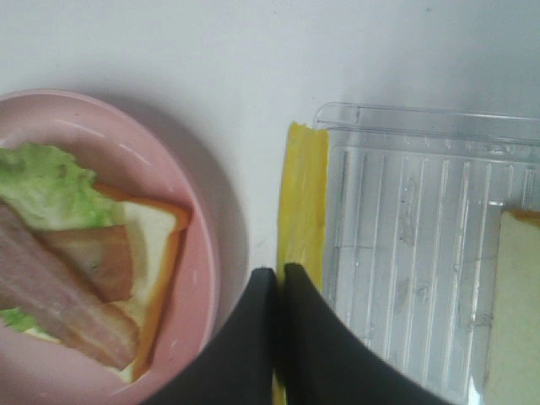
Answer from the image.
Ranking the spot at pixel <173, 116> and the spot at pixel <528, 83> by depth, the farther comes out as the spot at pixel <173, 116>.
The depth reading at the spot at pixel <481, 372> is 24cm.
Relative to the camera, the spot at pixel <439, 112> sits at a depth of 24cm.
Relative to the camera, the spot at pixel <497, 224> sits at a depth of 23cm.
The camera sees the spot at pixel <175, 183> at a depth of 25cm.
